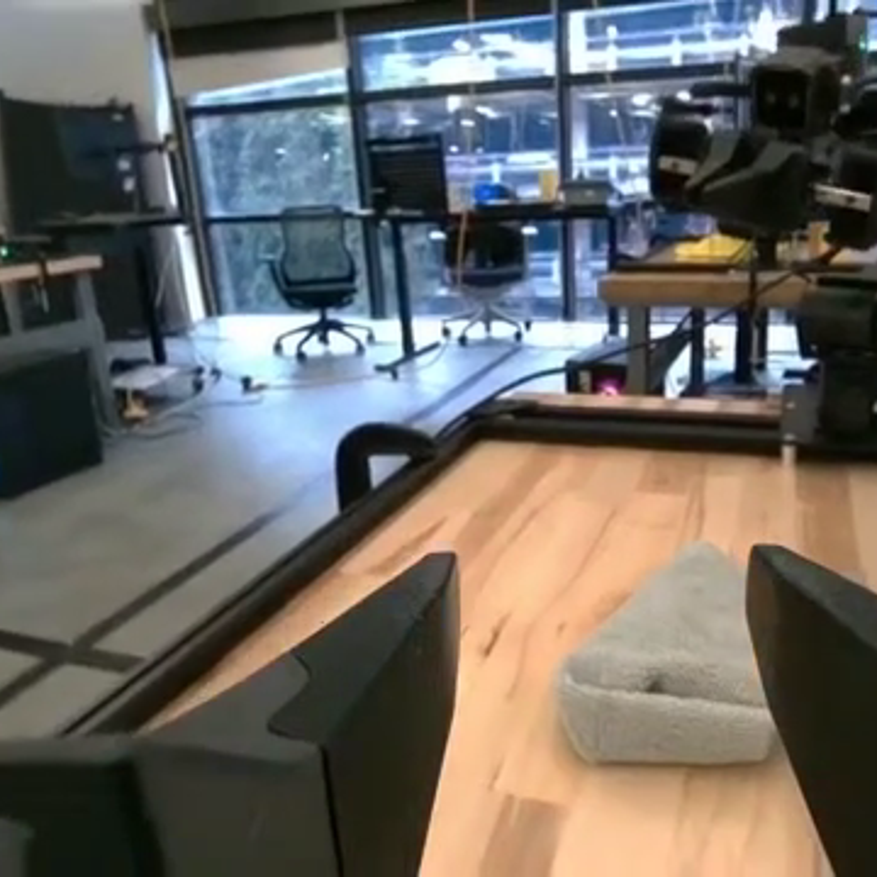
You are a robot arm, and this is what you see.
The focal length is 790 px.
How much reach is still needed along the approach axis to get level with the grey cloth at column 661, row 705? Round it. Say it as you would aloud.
twenty centimetres

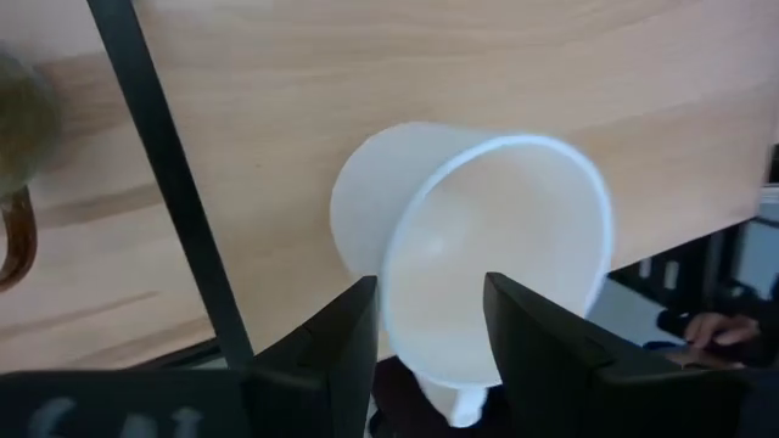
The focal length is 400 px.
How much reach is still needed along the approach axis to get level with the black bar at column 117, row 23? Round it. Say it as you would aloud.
five centimetres

